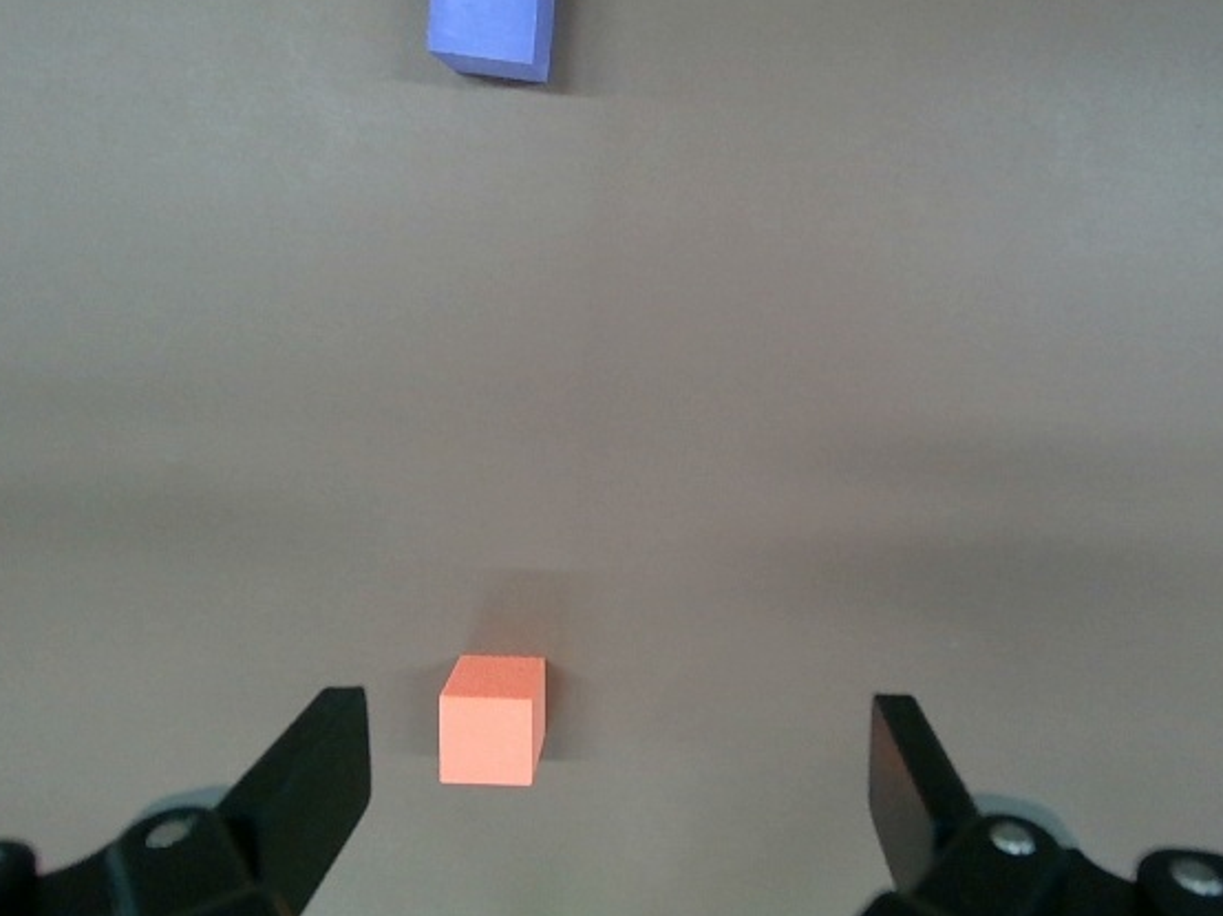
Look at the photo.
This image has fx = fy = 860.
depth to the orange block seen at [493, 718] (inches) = 22
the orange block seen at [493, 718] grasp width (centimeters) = 7
